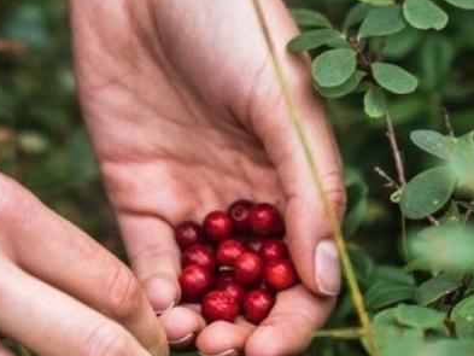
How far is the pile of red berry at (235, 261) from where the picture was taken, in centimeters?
approx. 56.1 cm
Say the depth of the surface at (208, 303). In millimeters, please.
approx. 551 mm
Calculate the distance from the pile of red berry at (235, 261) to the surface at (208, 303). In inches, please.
approx. 0.7 in
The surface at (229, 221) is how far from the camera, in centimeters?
approx. 58.4 cm
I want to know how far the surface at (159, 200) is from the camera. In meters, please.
approx. 0.595 m
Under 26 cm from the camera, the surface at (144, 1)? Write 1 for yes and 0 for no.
0
